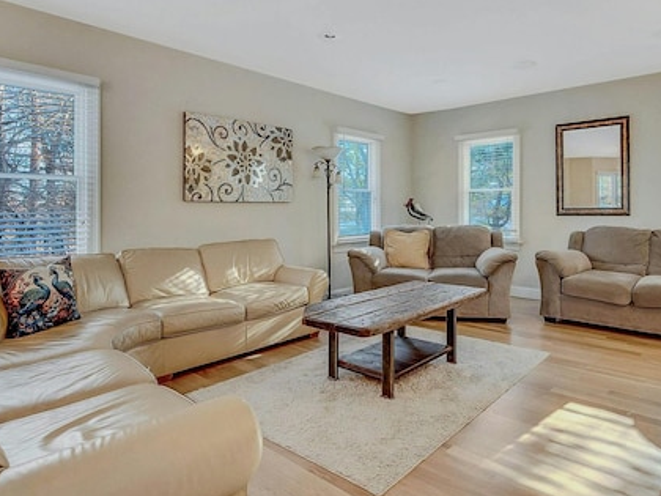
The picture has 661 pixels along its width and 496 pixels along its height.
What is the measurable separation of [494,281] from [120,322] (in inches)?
121

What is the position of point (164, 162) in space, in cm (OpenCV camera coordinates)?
(-138, -74, 393)

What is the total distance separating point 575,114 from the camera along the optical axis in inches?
182

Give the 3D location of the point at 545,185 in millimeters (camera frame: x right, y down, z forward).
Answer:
(2593, -756, 4962)

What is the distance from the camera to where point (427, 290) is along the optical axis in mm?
3327

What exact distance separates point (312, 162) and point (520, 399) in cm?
340

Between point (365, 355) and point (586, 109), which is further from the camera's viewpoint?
point (586, 109)

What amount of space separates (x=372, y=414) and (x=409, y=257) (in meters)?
2.53

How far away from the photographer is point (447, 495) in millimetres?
1760

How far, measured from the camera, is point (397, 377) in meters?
2.75

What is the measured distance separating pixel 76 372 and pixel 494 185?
4.87 m

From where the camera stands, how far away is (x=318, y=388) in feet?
9.28

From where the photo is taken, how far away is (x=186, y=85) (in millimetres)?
4002

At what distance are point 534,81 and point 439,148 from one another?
5.65 ft

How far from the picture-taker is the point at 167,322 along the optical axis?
3.06 meters

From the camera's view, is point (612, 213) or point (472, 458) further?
point (612, 213)

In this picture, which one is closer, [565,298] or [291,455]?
[291,455]

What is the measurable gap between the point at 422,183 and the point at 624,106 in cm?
270

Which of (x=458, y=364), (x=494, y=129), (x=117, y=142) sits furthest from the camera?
(x=494, y=129)

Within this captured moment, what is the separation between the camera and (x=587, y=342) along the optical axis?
3449mm

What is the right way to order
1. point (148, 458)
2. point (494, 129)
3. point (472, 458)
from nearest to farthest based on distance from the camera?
point (148, 458), point (472, 458), point (494, 129)

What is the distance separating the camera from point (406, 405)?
2.52 metres

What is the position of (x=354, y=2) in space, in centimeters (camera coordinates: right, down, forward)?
(17, -164, 284)
